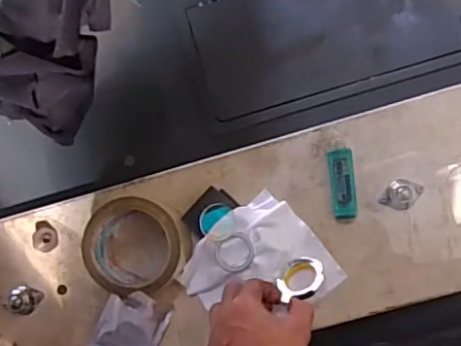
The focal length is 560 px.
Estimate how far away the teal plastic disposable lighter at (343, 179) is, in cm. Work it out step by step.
Opposite edges: (338, 148), (346, 220)
Actual size ≈ 7.6 cm
Apparent size = √((346 - 338)² + (220 - 148)²) = 72 px
Depth = focal length · actual size / apparent size = 560 · 7.6 / 72 = 59.1 cm
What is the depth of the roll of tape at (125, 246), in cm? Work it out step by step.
Opposite edges: (81, 246), (181, 246)
Actual size ≈ 10.5 cm
Apparent size = 181 - 81 = 100 px
Depth = focal length · actual size / apparent size = 560 · 10.5 / 100 = 58.8 cm
